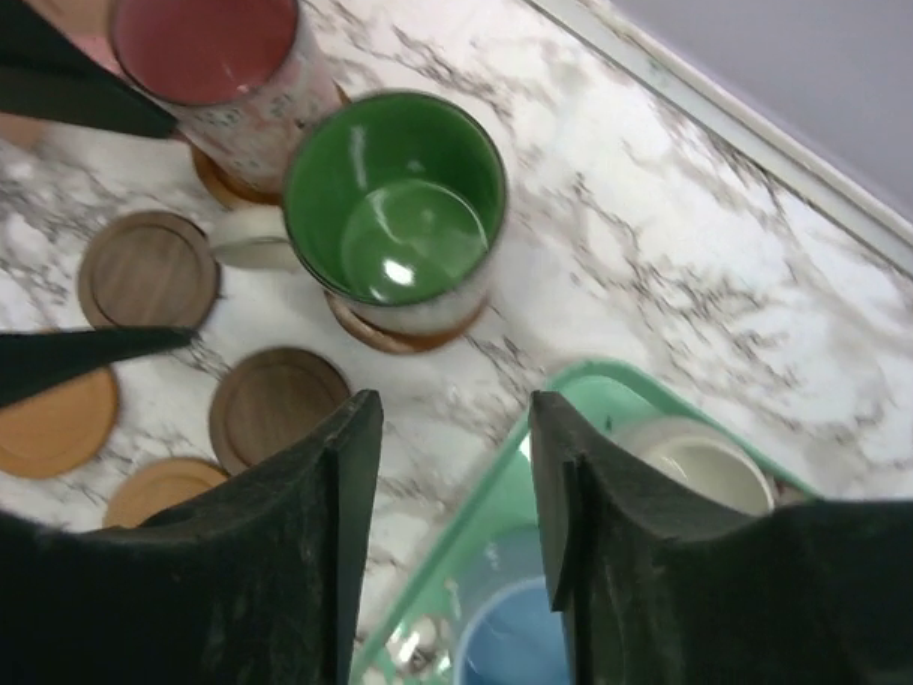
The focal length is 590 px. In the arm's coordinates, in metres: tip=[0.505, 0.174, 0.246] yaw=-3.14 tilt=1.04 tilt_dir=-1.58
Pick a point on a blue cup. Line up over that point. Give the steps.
Blue cup: at (507, 636)
Spot straight below the gripper: (458, 415)
Gap right in the image ~ 0.029 m
Gap up in the image ~ -0.130 m
Image right, in the arm's axes = (cos(yaw), sin(yaw)) = (cos(-3.14), sin(-3.14)) = (-1.000, -0.002)
Image up, in the arm's axes = (-sin(yaw), cos(yaw)) = (0.002, -1.000)
Move = gap right * image right + gap up * image up = 0.029 * (-1.000, -0.002) + (-0.130) * (0.002, -1.000) = (-0.029, 0.130) m
New position = tip + move = (0.505, 0.174) + (-0.029, 0.130) = (0.476, 0.304) m
Distance to move = sqrt((-0.029)**2 + 0.130**2) = 0.133 m
Lined up to begin with (within 0.02 m)? 0.133 >= 0.02, so no
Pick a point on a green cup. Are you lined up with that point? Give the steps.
Green cup: at (395, 191)
Spot straight below the gripper: (458, 415)
Gap right in the image ~ -0.040 m
Gap up in the image ~ 0.136 m
Image right, in the arm's axes = (cos(yaw), sin(yaw)) = (cos(-3.14), sin(-3.14)) = (-1.000, -0.002)
Image up, in the arm's axes = (-sin(yaw), cos(yaw)) = (0.002, -1.000)
Move = gap right * image right + gap up * image up = -0.040 * (-1.000, -0.002) + 0.136 * (0.002, -1.000) = (0.040, -0.136) m
New position = tip + move = (0.505, 0.174) + (0.040, -0.136) = (0.545, 0.038) m
Distance to move = sqrt(0.040**2 + (-0.136)**2) = 0.142 m
Lined up (within 0.02 m)? 0.142 >= 0.02, so no
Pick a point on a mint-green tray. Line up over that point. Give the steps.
Mint-green tray: at (615, 393)
Spot straight below the gripper: (458, 415)
Gap right in the image ~ 0.098 m
Gap up in the image ~ 0.013 m
Image right, in the arm's axes = (cos(yaw), sin(yaw)) = (cos(-3.14), sin(-3.14)) = (-1.000, -0.002)
Image up, in the arm's axes = (-sin(yaw), cos(yaw)) = (0.002, -1.000)
Move = gap right * image right + gap up * image up = 0.098 * (-1.000, -0.002) + 0.013 * (0.002, -1.000) = (-0.098, -0.013) m
New position = tip + move = (0.505, 0.174) + (-0.098, -0.013) = (0.407, 0.161) m
Distance to move = sqrt((-0.098)**2 + (-0.013)**2) = 0.099 m
Lined up to begin with (within 0.02 m)? 0.099 >= 0.02, so no
